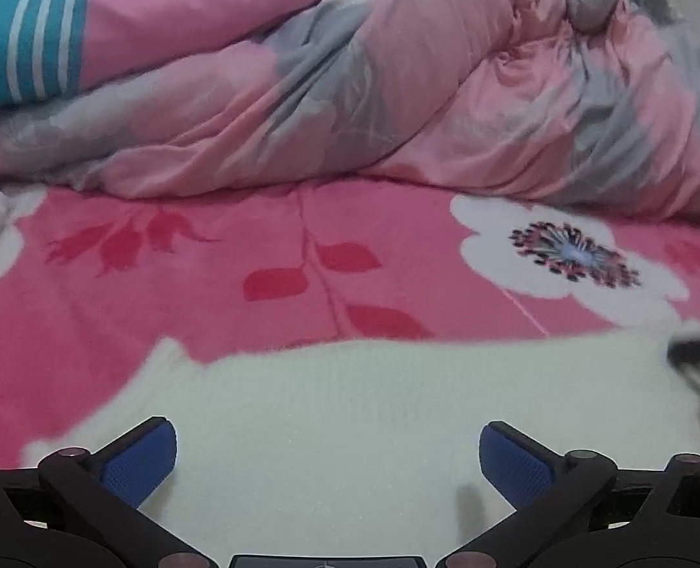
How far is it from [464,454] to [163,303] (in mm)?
204

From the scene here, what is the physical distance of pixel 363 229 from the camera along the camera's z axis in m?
0.412

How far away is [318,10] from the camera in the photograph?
1.551ft

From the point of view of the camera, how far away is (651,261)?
0.449 meters

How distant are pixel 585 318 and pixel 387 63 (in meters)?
0.303

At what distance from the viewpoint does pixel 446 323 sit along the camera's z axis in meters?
0.307

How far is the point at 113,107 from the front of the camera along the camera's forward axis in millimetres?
396

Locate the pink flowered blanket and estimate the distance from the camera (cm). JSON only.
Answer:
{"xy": [209, 299], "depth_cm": 29.7}

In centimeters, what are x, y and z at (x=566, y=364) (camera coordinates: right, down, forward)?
(10.9, 3.9, 22.3)

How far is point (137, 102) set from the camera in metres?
0.402

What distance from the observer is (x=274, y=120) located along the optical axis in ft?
1.364

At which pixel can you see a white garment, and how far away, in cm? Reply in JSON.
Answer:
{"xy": [359, 390], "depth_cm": 19.5}

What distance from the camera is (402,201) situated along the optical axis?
1.547 ft

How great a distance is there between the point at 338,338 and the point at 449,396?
0.315 ft

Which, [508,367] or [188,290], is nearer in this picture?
[508,367]

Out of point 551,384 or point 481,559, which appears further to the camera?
point 551,384

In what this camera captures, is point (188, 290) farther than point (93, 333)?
Yes

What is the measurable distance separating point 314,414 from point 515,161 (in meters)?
0.407

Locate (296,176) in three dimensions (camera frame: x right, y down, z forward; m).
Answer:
(-0.051, -0.104, 0.459)
